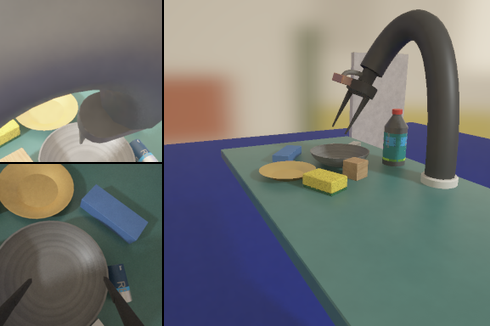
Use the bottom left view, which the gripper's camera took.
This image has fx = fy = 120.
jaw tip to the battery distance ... 4.3 inches
